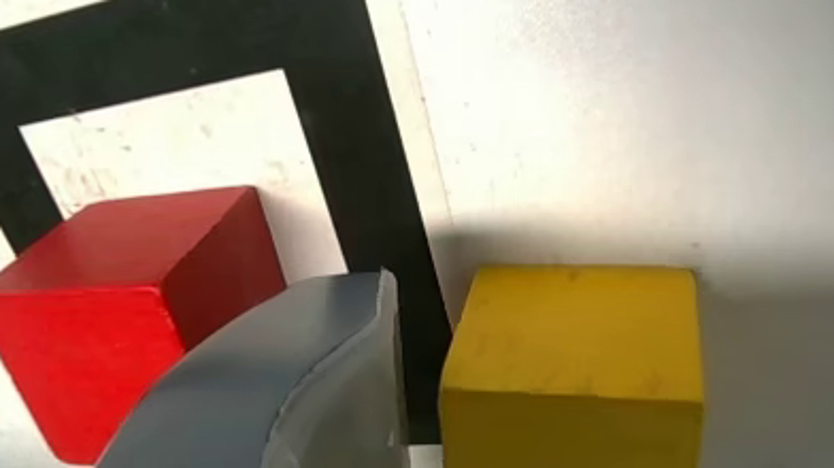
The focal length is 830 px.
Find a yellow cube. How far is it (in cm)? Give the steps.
Position in the image: (571, 383)
Edges: (441, 422), (701, 422)
Span in the image = 701 - 441 = 260 px
True span ~ 3.8 cm
Depth = focal length * true span / span in the image = 830 * 3.8 / 260 = 12.1 cm
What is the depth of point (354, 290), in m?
0.12
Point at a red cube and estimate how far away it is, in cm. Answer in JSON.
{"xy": [103, 305], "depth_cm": 13.8}
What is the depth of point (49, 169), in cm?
17.5
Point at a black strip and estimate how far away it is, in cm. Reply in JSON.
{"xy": [288, 11], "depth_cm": 14.3}
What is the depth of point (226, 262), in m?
0.15
